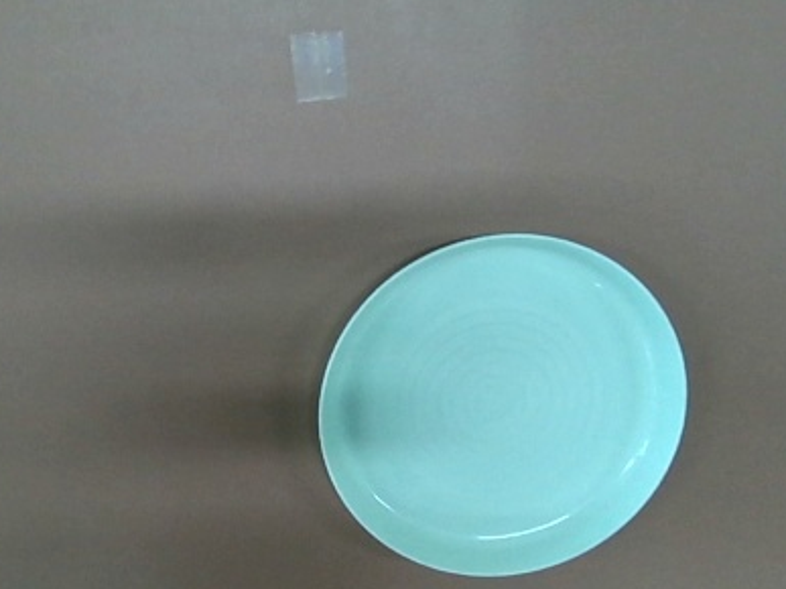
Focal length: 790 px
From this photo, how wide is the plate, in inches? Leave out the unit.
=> 7.2
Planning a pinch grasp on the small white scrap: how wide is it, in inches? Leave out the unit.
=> 0.9
